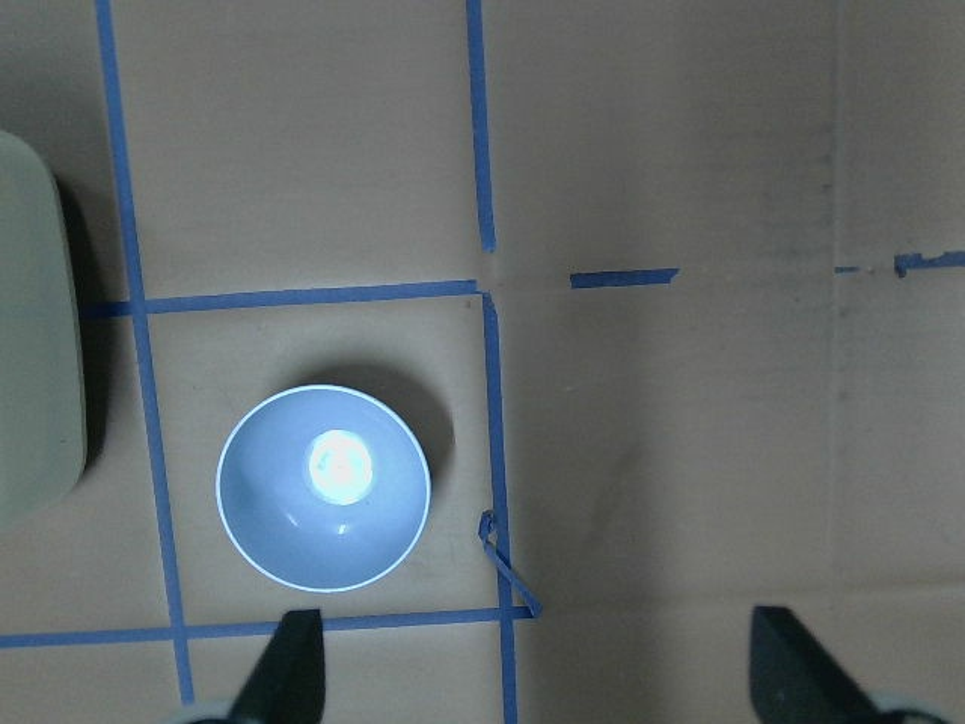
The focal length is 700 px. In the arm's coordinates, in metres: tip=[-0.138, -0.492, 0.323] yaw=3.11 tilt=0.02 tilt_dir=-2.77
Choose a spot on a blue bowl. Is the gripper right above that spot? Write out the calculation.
Blue bowl: at (323, 471)
Where the gripper would land: (498, 398)
Error right in the picture ≈ -0.124 m
Error up in the picture ≈ -0.048 m
Picture right, in the arm's axes = (cos(yaw), sin(yaw)) = (cos(3.11), sin(3.11)) = (-1.000, 0.032)
Picture up, in the arm's axes = (-sin(yaw), cos(yaw)) = (-0.032, -1.000)
Move = error right × picture right + error up × picture up = -0.124 × (-1.000, 0.032) + (-0.048) × (-0.032, -1.000) = (0.126, 0.044) m
Target = tip + move = (-0.138, -0.492) + (0.126, 0.044) = (-0.012, -0.448) m
Distance to move = √(0.126² + 0.044²) = 0.133 m
Lined up (within 0.02 m)? 0.133 ≥ 0.02, so no
